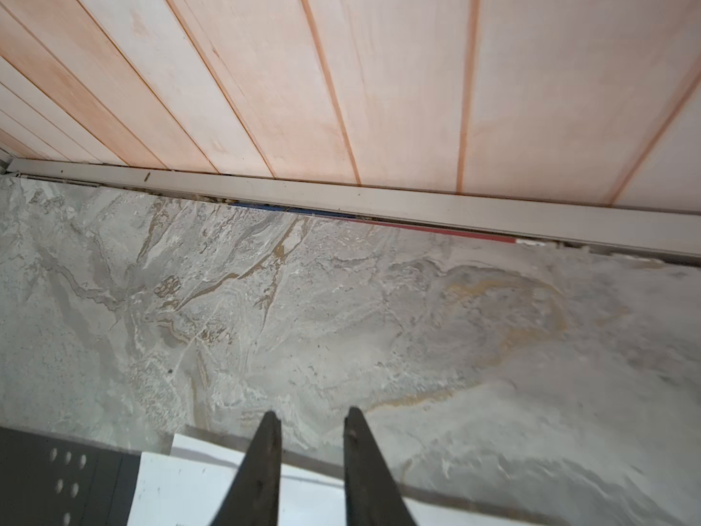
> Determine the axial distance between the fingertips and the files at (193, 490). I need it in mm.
42mm
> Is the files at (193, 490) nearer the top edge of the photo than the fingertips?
no
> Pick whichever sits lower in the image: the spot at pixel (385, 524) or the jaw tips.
the spot at pixel (385, 524)
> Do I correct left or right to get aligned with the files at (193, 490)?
left
